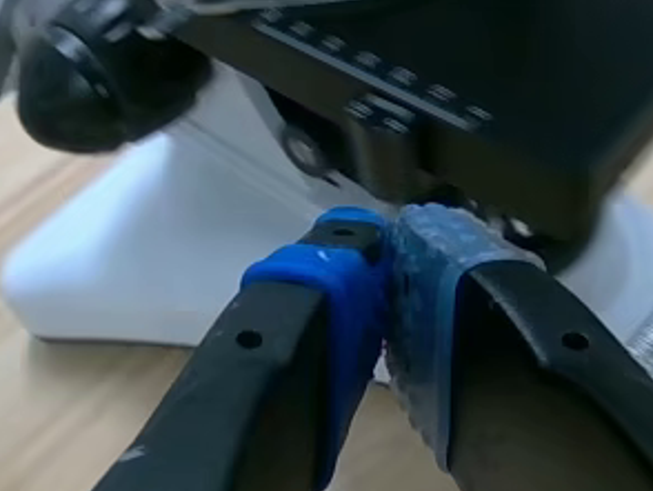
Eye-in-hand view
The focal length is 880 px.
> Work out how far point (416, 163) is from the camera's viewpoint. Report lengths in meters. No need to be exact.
0.18 meters
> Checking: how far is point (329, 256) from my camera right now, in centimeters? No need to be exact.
12 centimeters
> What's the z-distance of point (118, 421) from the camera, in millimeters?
359 millimeters
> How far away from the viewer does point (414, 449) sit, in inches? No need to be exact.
13 inches
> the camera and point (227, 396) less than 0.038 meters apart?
No
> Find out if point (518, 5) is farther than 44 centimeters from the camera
No
